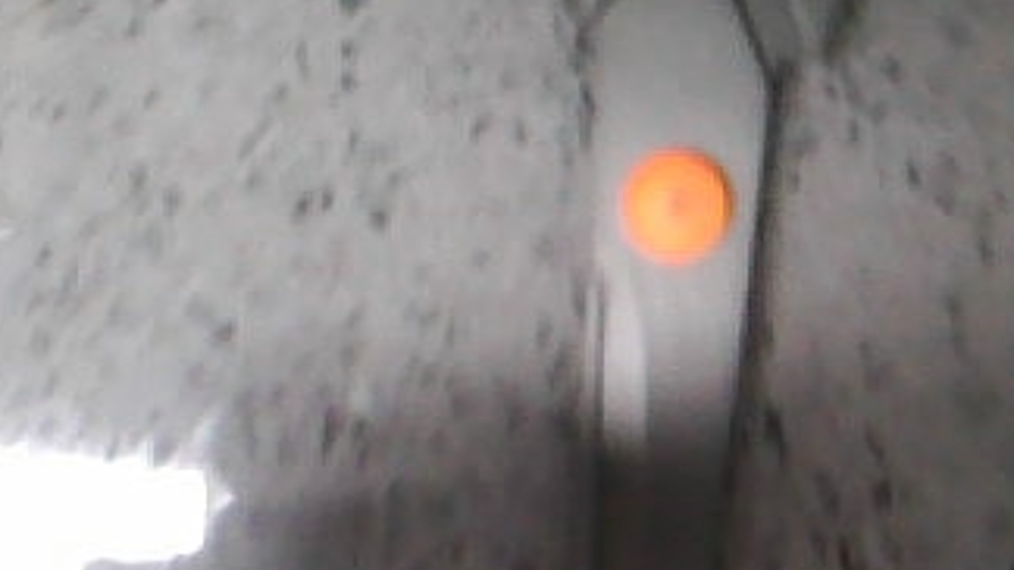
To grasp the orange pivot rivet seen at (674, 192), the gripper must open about 1.0 centimeters.
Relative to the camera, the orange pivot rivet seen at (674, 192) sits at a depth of 13.7 centimeters.
